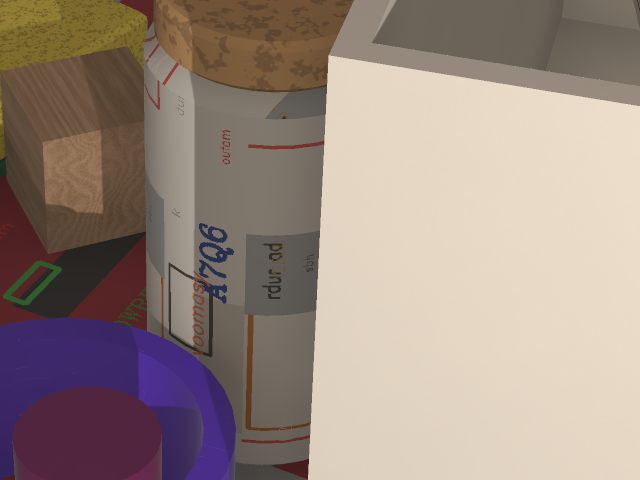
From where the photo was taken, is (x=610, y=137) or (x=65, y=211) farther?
(x=65, y=211)

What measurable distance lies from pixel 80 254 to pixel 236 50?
181 millimetres

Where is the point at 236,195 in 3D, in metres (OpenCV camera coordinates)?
(-0.022, -0.012, 0.547)

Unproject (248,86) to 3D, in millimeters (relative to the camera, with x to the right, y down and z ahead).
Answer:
(-18, -38, 529)

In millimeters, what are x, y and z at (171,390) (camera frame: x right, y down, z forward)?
(-40, 41, 574)

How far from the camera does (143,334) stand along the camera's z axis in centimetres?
58.1

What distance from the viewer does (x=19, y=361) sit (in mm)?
581

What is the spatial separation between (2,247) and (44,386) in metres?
0.11

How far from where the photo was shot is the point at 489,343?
406mm

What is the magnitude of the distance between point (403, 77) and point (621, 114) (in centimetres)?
3.9

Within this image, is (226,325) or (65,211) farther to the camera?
(65,211)

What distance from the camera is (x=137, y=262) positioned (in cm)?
68.5

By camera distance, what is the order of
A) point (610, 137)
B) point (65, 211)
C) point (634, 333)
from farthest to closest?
point (65, 211) → point (634, 333) → point (610, 137)

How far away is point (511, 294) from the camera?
39.8 centimetres

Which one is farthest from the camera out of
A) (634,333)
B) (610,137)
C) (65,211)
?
(65,211)

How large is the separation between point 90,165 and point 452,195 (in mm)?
302

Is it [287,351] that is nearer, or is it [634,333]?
[634,333]

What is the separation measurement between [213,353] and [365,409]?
0.16 metres

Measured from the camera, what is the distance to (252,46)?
1.717 ft

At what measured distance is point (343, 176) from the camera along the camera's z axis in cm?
39.1

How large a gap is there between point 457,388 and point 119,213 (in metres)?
0.29

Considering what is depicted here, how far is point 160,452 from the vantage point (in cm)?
42.7

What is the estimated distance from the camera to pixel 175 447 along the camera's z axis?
0.58 m
